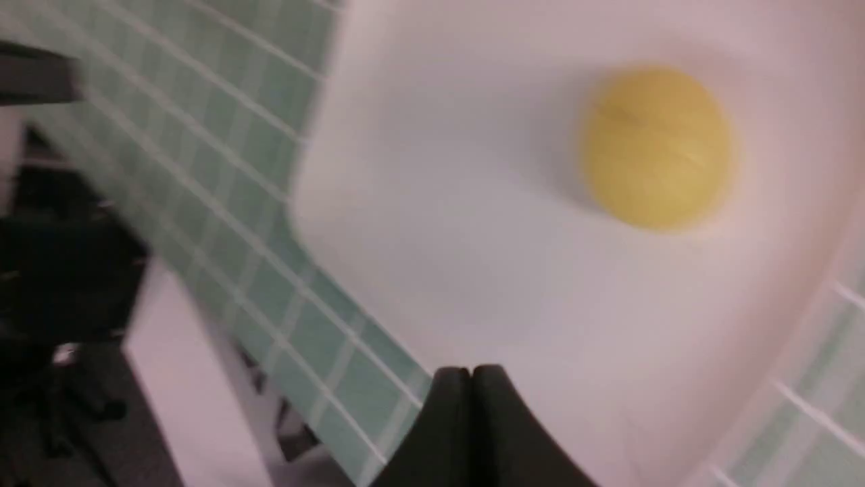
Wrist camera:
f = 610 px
Prompt: open gripper how much for the yellow bun at (657,147) (m)? Answer in JSON.
Response: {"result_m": 0.058}

Prompt: Tell me which of the yellow bun at (657,147) and the white plate at (474,223) sits nearer to the lens. Answer in JSON.
Response: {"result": "yellow bun"}

